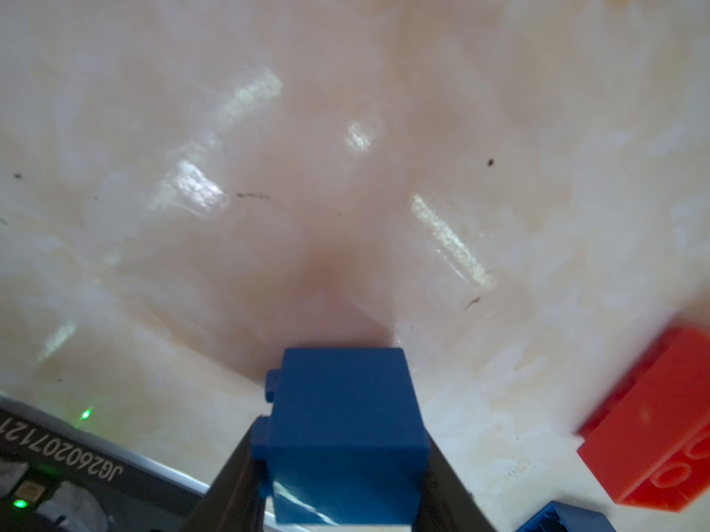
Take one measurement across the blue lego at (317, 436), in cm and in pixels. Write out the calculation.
Real size ≈ 4.4 cm
Edge pixels: (251, 437), (427, 436)
Apparent size = √((427 − 251)² + (437 − 436)²) = 176 px
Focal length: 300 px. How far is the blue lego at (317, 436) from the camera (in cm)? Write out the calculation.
Distance = focal length × real size / apparent size = 300 × 4.4 / 176 = 7.5 cm
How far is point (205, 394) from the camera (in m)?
0.109
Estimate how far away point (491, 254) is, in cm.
9.2
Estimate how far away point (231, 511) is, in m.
0.063
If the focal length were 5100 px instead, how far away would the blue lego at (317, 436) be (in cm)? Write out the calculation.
Distance = focal length × real size / apparent size = 5100 × 4.4 / 176 = 127.5 cm
